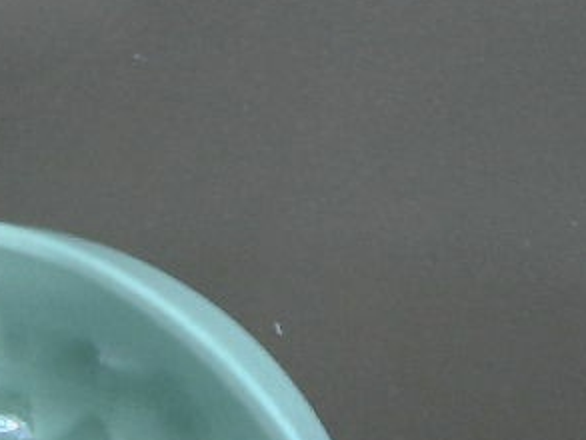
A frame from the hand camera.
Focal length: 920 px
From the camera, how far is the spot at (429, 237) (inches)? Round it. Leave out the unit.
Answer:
9
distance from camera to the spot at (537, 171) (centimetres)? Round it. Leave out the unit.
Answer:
22
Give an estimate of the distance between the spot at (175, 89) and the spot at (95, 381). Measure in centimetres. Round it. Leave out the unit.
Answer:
7
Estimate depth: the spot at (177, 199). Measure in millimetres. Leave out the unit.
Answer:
223
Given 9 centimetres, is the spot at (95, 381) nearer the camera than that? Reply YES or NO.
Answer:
NO
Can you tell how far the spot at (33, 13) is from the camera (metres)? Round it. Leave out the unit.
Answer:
0.22
